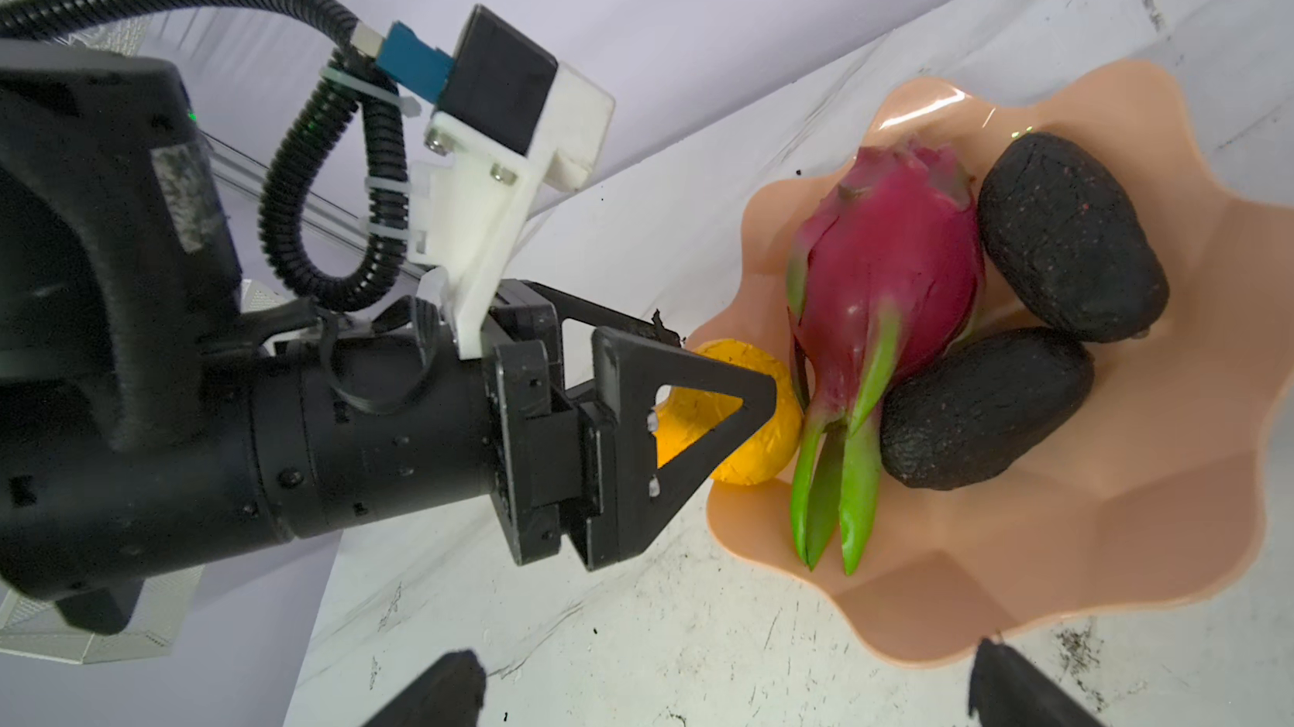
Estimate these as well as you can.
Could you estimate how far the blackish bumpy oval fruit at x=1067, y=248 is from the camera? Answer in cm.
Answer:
about 20.3 cm
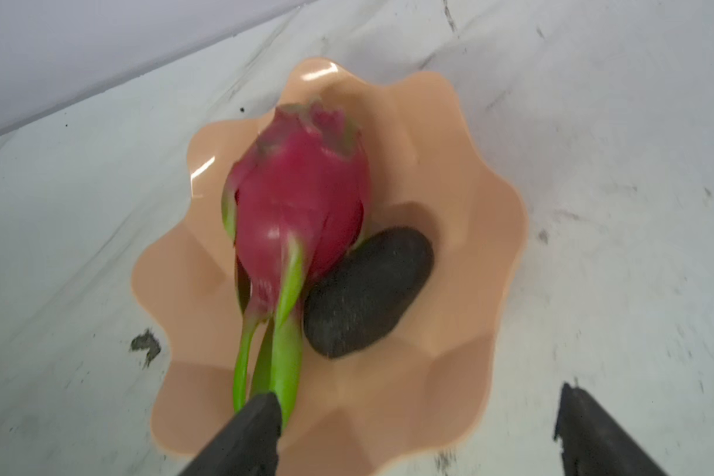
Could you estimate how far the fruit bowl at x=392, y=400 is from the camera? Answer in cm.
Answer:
about 23.6 cm
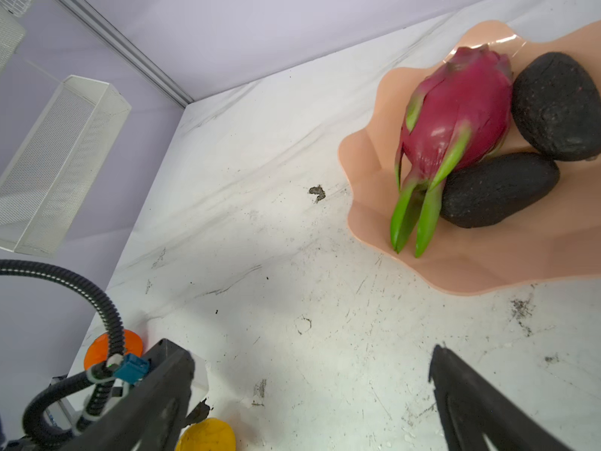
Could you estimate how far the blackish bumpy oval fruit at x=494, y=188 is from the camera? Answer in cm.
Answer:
about 21.3 cm
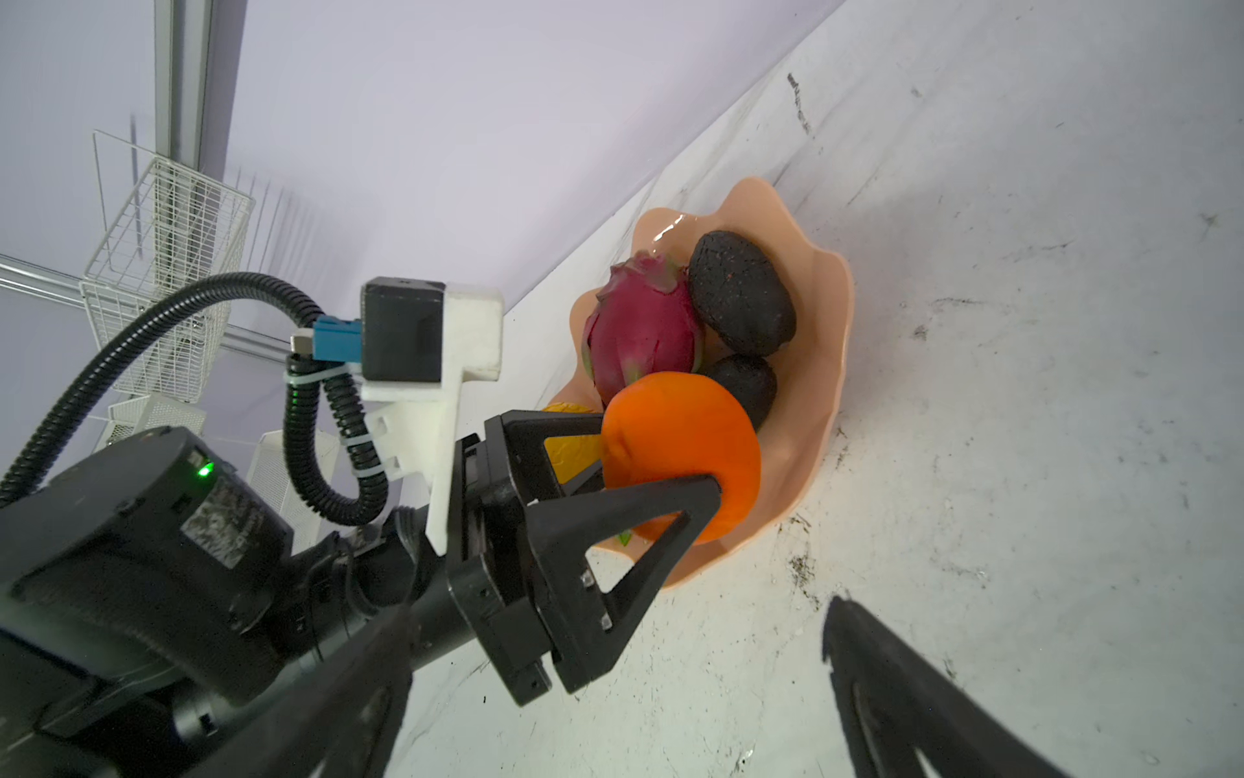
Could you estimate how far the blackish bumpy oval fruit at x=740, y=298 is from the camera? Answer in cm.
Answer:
about 25.9 cm
